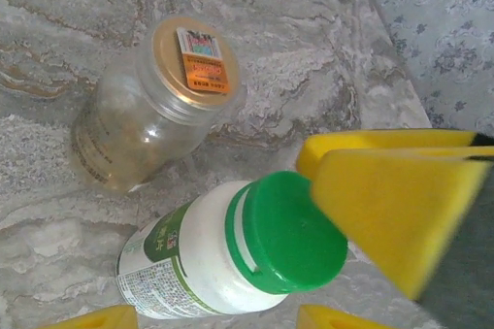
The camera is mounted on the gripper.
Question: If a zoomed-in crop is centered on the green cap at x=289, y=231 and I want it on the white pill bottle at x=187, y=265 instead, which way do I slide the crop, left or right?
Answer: Left.

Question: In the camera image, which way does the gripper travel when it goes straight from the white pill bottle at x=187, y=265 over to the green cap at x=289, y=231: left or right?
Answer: Right.

